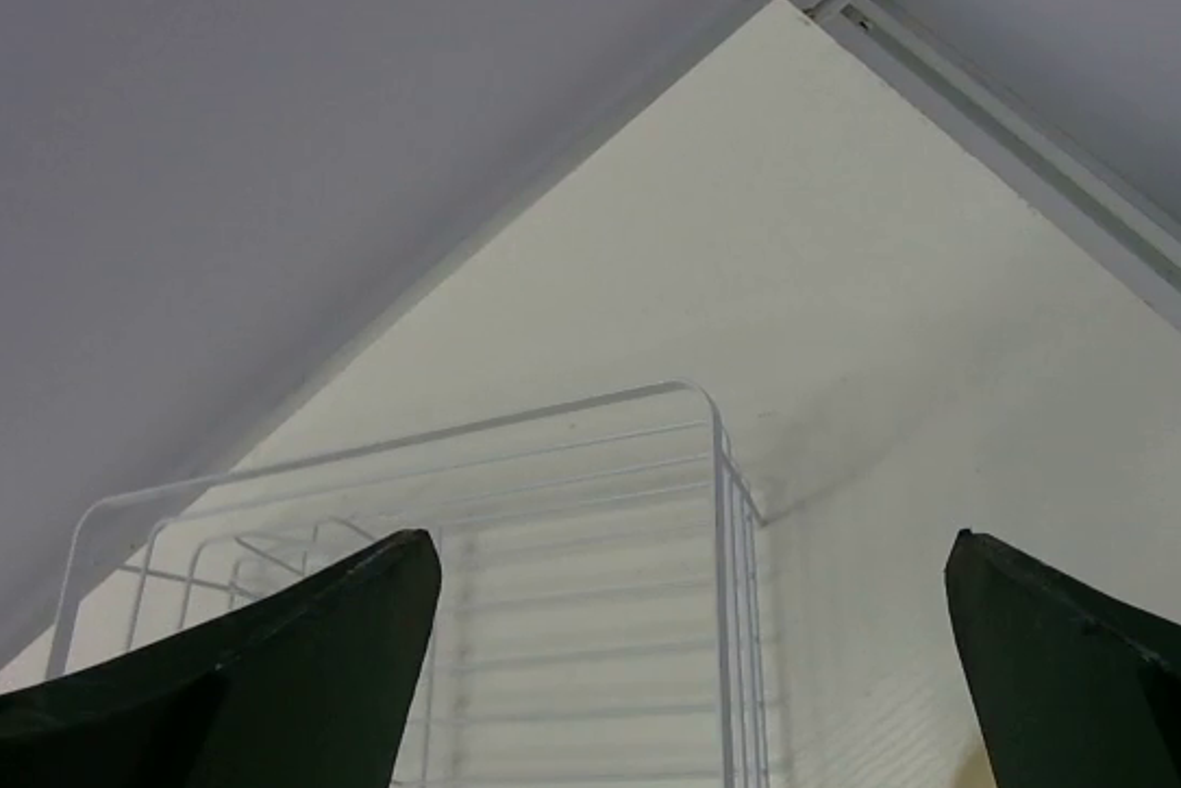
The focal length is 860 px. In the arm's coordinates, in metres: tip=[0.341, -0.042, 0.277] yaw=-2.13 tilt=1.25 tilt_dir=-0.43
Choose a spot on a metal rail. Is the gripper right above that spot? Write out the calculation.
Metal rail: pixel (1086, 183)
Where the gripper would land: (936, 682)
Error right in the image: about 0.104 m
Error up in the image: about 0.251 m
Image right, in the arm's axes = (cos(yaw), sin(yaw)) = (cos(-2.13), sin(-2.13)) = (-0.531, -0.848)
Image up, in the arm's axes = (-sin(yaw), cos(yaw)) = (0.848, -0.531)
Move = error right * image right + error up * image up = 0.104 * (-0.531, -0.848) + 0.251 * (0.848, -0.531) = (0.158, -0.221) m
Goal = tip + move = (0.341, -0.042) + (0.158, -0.221) = (0.499, -0.263) m
Length of the move = sqrt(0.158^2 + (-0.221)^2) = 0.272 m
Lined up (within 0.02 m)? 0.272 >= 0.02, so no
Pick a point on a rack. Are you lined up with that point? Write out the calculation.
Rack: pixel (588, 675)
Where the gripper would land: (936, 682)
Error right in the image: about -0.180 m
Error up in the image: about 0.011 m
Image right, in the arm's axes = (cos(yaw), sin(yaw)) = (cos(-2.13), sin(-2.13)) = (-0.531, -0.848)
Image up, in the arm's axes = (-sin(yaw), cos(yaw)) = (0.848, -0.531)
Move = error right * image right + error up * image up = -0.180 * (-0.531, -0.848) + 0.011 * (0.848, -0.531) = (0.105, 0.147) m
Goal = tip + move = (0.341, -0.042) + (0.105, 0.147) = (0.446, 0.105) m
Length of the move = sqrt(0.105^2 + 0.147^2) = 0.181 m
Lined up (within 0.02 m)? 0.181 >= 0.02, so no
